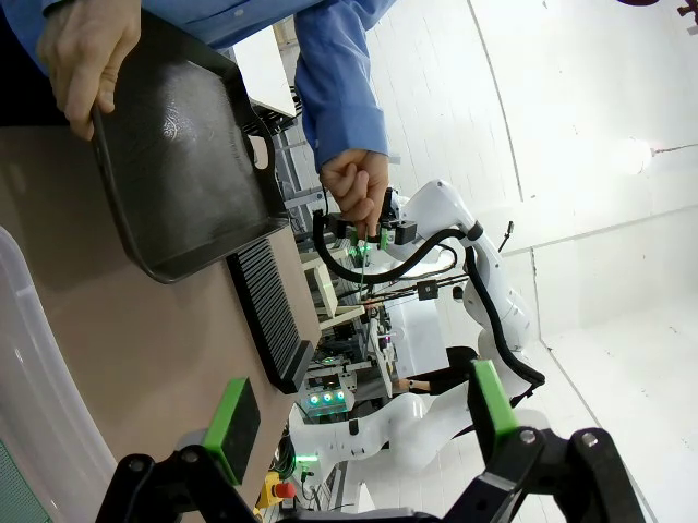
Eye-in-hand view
[request] How far is the surface at (612,369) from me, looking through this camera?
[reply] Estimated at 3.64 meters.
[request] Find the distance between the tray at (187,163) and the camera.
[reply] 0.43 meters.
[request] Are the camera and the surface at (352,309) separated by more than 1.7 meters? Yes or no?
[reply] Yes.
[request] Looking at this photo, what's the depth of the surface at (396,99)?
[reply] About 4.03 meters from the camera.
